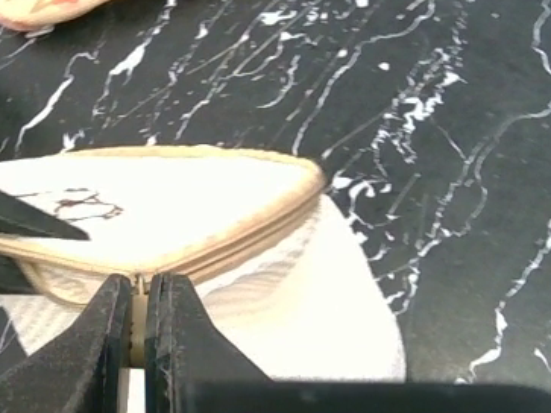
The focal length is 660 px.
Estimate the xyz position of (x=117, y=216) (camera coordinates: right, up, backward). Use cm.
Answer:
(-4.4, -0.3, -17.9)

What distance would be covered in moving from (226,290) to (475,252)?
19.7cm

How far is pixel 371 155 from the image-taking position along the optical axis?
1.205 ft

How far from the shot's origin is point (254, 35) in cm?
41.9

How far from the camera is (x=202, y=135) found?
0.401m

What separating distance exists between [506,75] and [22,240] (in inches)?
11.17

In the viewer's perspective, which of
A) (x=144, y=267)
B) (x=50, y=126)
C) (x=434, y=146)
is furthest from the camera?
(x=50, y=126)

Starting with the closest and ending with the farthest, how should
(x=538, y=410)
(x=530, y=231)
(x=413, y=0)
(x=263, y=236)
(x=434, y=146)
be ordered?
(x=538, y=410)
(x=263, y=236)
(x=530, y=231)
(x=434, y=146)
(x=413, y=0)

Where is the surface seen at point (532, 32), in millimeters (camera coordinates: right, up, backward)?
(134, 92, -370)

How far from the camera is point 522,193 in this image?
33.9cm

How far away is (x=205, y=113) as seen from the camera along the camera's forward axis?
407 millimetres

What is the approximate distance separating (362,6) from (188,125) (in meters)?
0.125

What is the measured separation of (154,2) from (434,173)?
231 mm

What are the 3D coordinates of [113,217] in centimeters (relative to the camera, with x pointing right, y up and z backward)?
(-4.5, -0.3, -17.8)

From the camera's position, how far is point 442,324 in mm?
325

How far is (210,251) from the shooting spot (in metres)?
0.162

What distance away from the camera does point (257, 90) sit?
40.3 centimetres

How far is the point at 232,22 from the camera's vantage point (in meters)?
0.428

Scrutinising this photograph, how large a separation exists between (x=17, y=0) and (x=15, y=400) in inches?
17.63

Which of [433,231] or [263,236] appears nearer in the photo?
[263,236]

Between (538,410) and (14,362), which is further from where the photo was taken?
(14,362)

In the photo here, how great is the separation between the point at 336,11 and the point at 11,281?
0.993 feet

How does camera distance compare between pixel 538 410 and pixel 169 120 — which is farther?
pixel 169 120
